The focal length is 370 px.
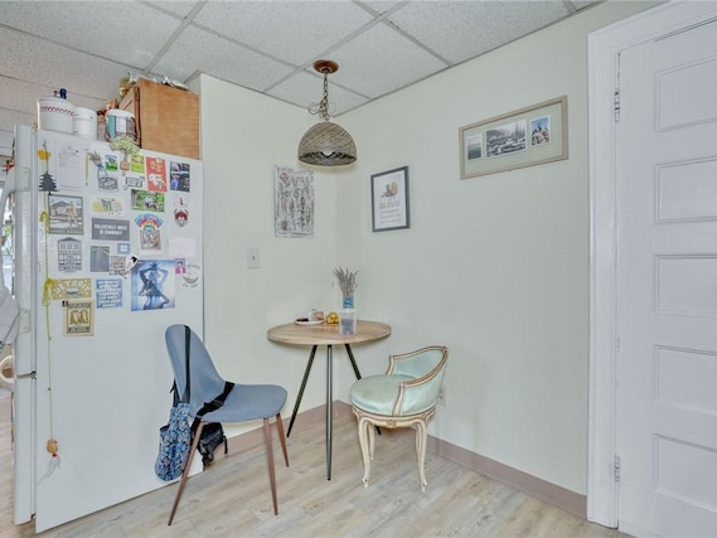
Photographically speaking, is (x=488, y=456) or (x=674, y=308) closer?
(x=674, y=308)

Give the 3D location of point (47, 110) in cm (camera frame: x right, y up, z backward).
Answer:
(-149, 76, -177)

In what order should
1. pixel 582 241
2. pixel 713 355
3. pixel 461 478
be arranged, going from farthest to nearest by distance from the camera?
pixel 461 478, pixel 582 241, pixel 713 355

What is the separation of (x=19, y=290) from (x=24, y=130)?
2.37ft

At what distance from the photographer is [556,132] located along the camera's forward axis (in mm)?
1870

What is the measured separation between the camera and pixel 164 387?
6.69 feet

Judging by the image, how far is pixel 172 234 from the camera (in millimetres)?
2079

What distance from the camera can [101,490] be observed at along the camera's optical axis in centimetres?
184

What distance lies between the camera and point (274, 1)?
169 centimetres

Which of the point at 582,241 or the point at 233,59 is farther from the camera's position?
the point at 233,59

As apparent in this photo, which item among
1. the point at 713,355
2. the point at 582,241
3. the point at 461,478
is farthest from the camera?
the point at 461,478

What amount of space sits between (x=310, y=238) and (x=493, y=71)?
1.68m

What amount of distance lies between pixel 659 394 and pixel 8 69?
155 inches

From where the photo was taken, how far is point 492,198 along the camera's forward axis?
210 centimetres

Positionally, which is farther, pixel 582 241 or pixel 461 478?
pixel 461 478

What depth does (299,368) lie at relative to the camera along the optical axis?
2.87 meters

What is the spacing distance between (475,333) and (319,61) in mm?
1865

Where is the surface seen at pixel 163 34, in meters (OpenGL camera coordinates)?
(-1.02, 1.23, -1.93)

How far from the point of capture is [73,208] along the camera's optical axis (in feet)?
5.82

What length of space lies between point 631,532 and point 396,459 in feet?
3.98

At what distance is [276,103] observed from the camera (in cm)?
273

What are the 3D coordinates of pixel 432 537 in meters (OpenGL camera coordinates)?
(0.34, -1.22, -1.67)

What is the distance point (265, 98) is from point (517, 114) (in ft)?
5.65
